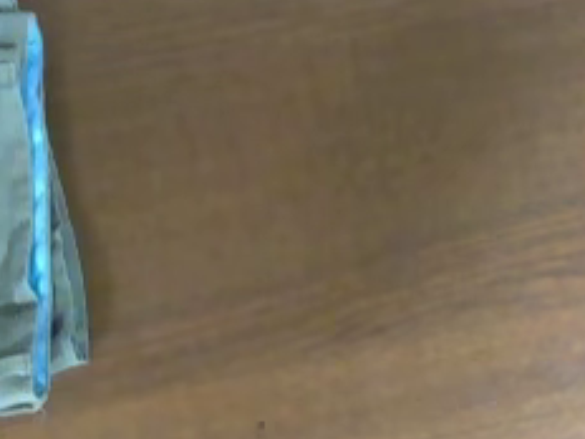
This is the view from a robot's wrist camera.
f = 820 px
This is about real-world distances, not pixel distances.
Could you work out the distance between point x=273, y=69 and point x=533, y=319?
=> 204 millimeters.
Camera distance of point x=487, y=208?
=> 468 millimeters.
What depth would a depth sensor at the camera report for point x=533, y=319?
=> 456 millimeters.
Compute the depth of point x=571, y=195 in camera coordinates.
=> 471 millimeters.
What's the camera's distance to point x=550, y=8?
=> 495 millimeters.
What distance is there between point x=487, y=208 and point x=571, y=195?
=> 48 millimeters.
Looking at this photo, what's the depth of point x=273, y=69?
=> 482 millimeters.
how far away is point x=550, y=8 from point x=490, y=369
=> 216 millimeters.
